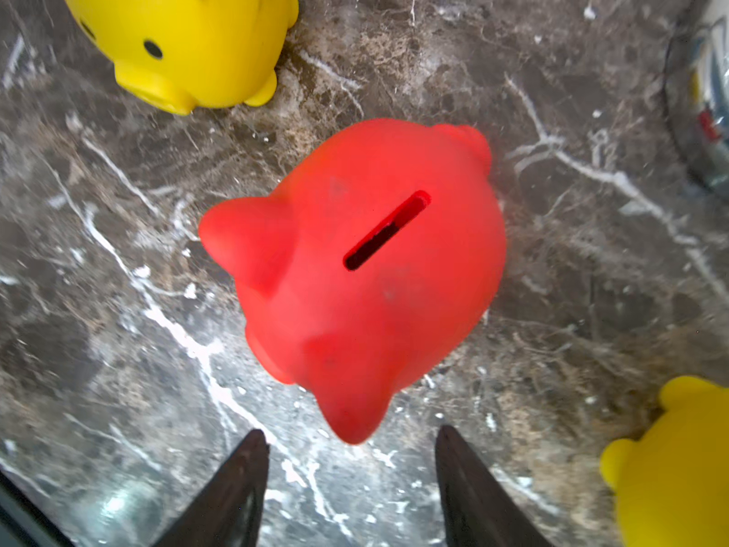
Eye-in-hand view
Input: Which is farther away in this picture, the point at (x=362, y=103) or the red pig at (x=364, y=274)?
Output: point at (x=362, y=103)
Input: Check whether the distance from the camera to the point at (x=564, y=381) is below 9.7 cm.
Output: No.
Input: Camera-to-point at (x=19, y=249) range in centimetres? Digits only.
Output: 21.8
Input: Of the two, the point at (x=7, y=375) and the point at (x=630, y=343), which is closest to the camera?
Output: point at (x=630, y=343)
